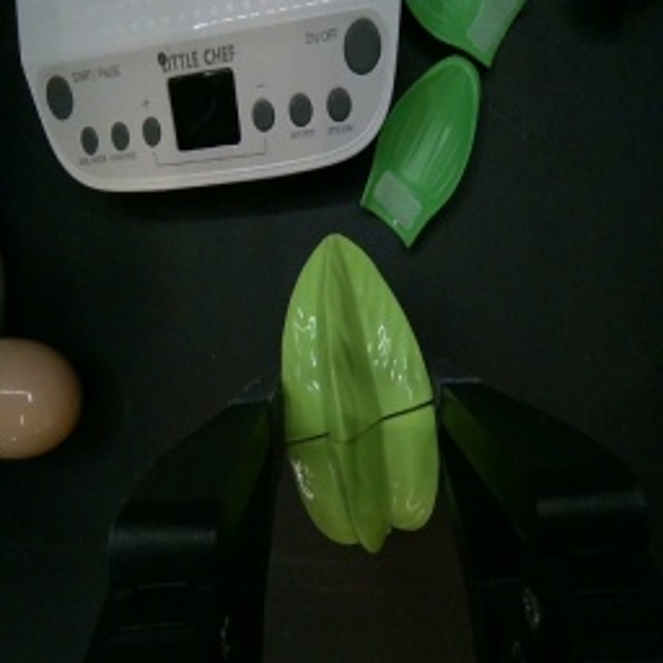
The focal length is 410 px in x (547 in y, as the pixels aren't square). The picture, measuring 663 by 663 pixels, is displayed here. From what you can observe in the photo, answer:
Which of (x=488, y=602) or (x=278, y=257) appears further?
(x=278, y=257)

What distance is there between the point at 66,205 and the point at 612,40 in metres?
0.229

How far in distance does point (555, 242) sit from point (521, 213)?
0.014 meters

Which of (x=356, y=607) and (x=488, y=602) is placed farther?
(x=356, y=607)

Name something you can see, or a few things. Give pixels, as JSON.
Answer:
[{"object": "green starfruit", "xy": [361, 384]}, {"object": "white stove", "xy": [213, 99]}]

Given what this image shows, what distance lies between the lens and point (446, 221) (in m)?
0.158

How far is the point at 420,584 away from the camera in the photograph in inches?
6.77

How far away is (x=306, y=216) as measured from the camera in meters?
0.167

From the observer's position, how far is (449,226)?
15.8 centimetres

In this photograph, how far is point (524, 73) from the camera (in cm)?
14.7

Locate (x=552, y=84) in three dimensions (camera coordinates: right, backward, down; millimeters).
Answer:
(78, -144, -66)

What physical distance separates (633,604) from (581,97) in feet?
0.420

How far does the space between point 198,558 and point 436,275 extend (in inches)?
4.68

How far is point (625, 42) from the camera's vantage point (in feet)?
0.459

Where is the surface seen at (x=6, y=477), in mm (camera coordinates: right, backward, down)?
(-168, -207, 57)

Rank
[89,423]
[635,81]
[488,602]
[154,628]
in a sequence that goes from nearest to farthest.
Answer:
[154,628] → [488,602] → [635,81] → [89,423]

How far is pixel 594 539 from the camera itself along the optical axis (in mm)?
71

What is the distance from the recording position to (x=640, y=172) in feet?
0.461
